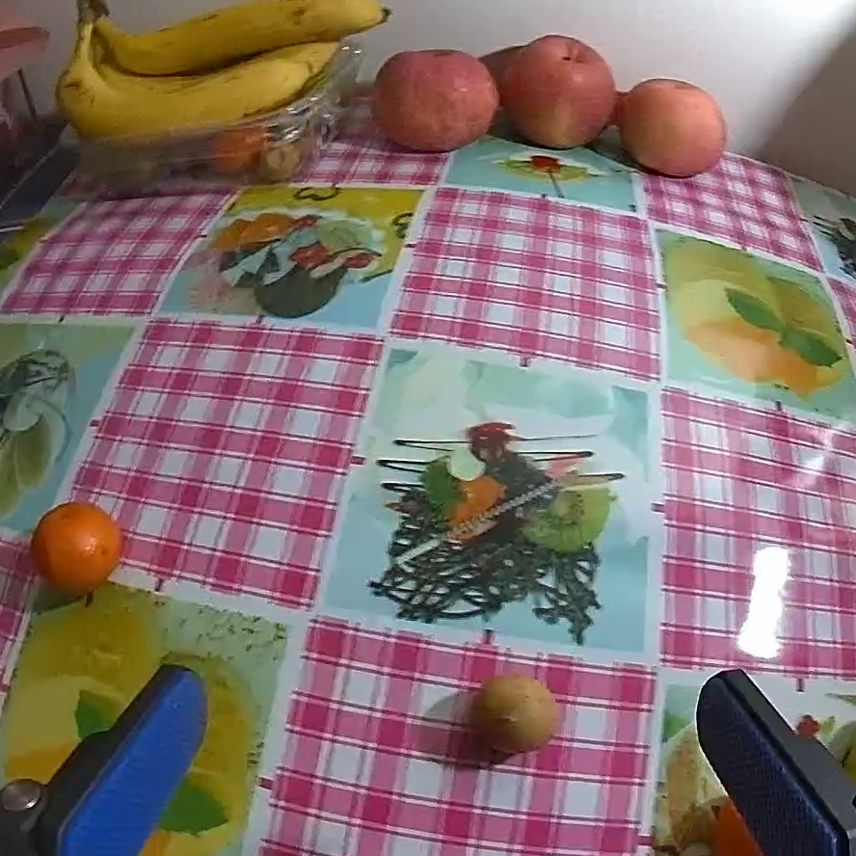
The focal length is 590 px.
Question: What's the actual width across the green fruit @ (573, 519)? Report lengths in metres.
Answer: 0.022 metres

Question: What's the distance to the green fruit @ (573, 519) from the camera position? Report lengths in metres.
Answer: 0.219 metres

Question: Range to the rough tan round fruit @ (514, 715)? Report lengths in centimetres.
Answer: 16.6 centimetres

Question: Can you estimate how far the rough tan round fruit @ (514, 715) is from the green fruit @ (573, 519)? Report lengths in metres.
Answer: 0.082 metres

